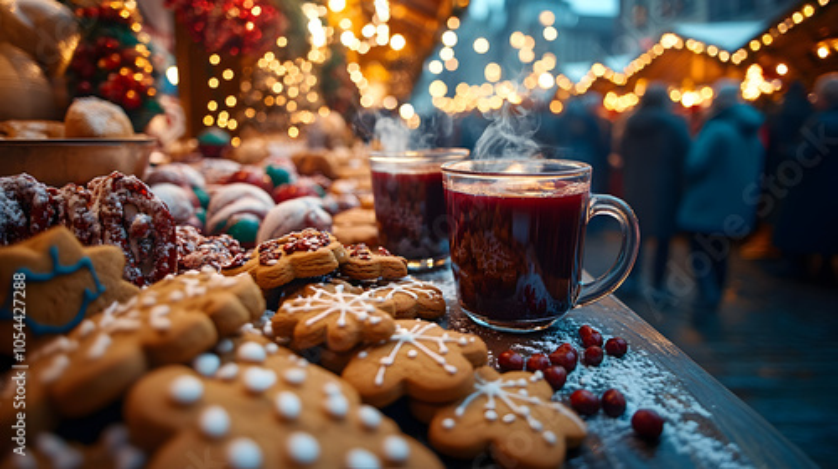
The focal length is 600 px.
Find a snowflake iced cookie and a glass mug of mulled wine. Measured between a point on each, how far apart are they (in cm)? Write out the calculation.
Snowflake iced cookie: at (416, 364), depth ≈ 29.5 cm
Glass mug of mulled wine: at (528, 240), depth ≈ 38.4 cm
Gap in the image plane ≈ 9.4 cm
Depth gap = 38.4 − 29.5 = 8.9 cm
Distance = √(gap in the image plane² + depth gap²) = √(9.4² + 8.9²) = 12.9 cm
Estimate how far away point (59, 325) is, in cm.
27.5
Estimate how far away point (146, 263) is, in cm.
38.4
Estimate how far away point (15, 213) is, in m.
0.342
